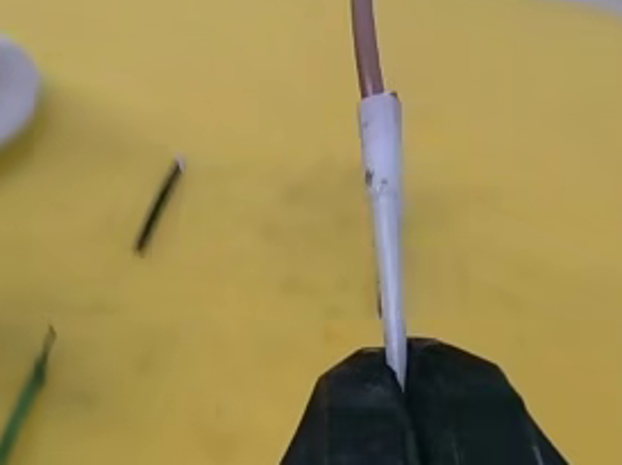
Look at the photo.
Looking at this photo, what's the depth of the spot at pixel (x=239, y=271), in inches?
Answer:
approx. 10.2 inches
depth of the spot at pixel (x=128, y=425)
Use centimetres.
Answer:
approx. 20.9 centimetres
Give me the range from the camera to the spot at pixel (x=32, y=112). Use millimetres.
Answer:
approx. 301 millimetres
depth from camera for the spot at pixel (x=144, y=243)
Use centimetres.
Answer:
approx. 26.5 centimetres
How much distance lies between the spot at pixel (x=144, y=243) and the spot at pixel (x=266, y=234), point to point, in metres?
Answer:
approx. 0.037 metres
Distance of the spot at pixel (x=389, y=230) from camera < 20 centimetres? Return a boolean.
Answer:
true
